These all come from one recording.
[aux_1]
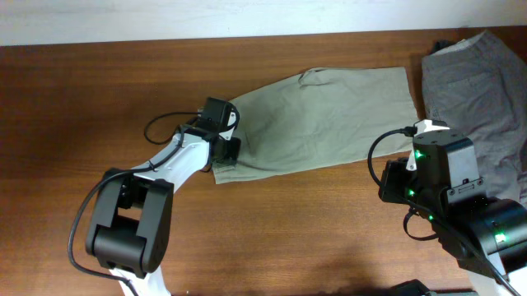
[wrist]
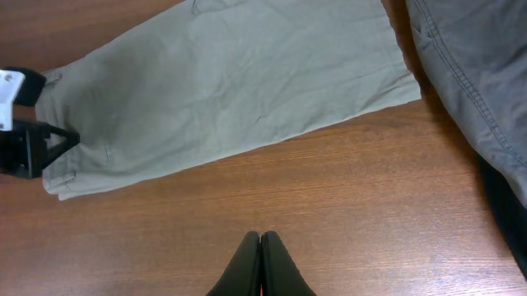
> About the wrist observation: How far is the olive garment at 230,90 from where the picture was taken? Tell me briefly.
The z-distance from the camera to the olive garment at 230,90 is 42.3 centimetres.
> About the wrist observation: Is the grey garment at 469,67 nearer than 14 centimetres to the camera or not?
no
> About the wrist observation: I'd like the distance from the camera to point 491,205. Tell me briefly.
Point 491,205 is at a depth of 33.7 centimetres.
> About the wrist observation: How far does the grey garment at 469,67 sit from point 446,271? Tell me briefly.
Point 446,271 and the grey garment at 469,67 are 26.1 centimetres apart.
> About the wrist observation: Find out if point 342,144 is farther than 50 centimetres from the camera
no
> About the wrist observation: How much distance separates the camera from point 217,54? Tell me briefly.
The range from the camera to point 217,54 is 43.7 centimetres.
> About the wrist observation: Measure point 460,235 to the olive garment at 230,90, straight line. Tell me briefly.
A string stretched from point 460,235 to the olive garment at 230,90 would measure 37.2 centimetres.
